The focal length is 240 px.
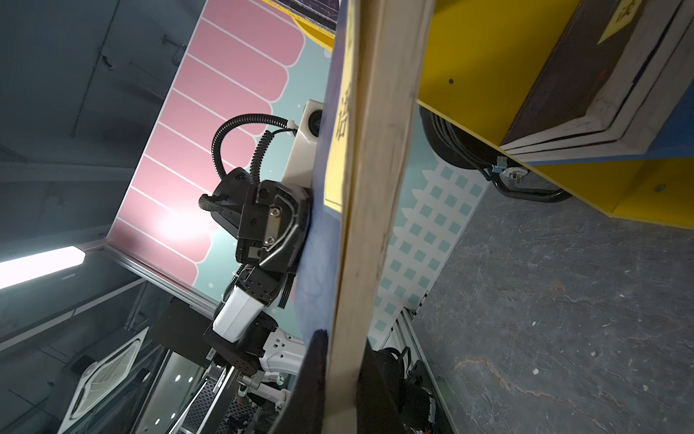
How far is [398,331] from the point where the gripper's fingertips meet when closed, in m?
0.71

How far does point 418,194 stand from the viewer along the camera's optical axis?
72.8 cm

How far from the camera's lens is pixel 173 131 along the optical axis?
72.8 cm

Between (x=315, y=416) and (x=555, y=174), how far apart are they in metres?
0.39

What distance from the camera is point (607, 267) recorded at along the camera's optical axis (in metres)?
0.30

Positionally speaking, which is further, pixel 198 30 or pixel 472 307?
pixel 198 30

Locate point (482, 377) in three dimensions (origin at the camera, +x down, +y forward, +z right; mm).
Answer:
(249, 387, 226)

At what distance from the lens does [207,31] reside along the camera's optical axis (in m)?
0.70

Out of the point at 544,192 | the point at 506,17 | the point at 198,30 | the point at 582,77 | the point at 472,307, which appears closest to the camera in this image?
the point at 582,77

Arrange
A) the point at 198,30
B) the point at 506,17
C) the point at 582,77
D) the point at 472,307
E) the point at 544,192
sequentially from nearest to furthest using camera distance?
the point at 582,77 → the point at 506,17 → the point at 544,192 → the point at 472,307 → the point at 198,30

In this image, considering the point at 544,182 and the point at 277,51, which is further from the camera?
the point at 277,51

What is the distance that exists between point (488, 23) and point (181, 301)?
1010mm

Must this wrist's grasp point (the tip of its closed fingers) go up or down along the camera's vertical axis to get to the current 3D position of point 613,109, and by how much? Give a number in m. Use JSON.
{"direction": "up", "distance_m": 0.119}

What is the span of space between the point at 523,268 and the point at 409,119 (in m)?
0.47

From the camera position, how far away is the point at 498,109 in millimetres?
302

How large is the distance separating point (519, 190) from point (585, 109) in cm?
37.7

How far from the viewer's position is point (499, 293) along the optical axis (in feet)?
1.44

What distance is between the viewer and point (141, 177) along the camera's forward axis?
2.434 feet

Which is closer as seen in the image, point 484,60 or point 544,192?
point 484,60

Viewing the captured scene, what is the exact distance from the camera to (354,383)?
0.08 meters

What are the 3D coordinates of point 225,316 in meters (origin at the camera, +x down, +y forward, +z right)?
(0.165, 0.405, -0.194)

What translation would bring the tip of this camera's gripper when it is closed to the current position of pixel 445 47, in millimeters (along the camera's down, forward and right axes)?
(-235, 199, 127)

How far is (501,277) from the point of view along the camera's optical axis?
0.45m

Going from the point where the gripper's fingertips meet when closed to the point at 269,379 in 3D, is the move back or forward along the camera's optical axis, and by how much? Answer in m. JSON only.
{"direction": "back", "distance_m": 0.022}

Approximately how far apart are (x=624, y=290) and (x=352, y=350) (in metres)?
0.38

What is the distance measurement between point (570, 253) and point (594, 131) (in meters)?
0.24

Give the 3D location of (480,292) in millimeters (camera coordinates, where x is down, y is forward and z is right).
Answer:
(151, 482, 278)
